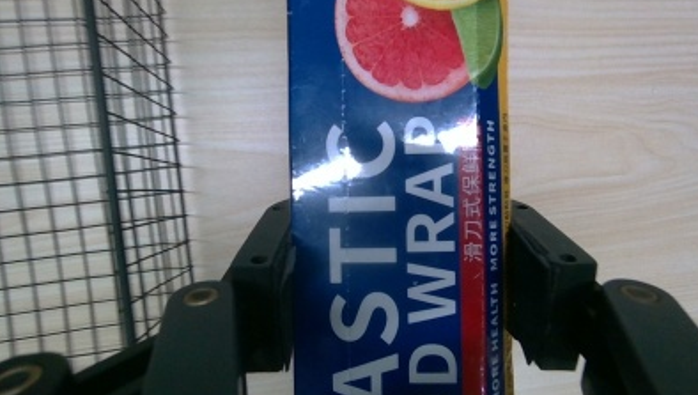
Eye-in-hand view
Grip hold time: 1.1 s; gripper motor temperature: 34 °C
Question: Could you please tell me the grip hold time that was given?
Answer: The grip hold time given was 1.1 s.

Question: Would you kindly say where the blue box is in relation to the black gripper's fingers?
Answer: The blue box is between the two black gripper fingers.

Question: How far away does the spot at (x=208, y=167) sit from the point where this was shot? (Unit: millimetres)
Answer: 204 mm

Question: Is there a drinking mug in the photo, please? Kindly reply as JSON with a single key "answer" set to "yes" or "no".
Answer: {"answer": "no"}

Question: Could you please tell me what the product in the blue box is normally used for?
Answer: It is normally used for covering or wrapping food to keep it fresh.

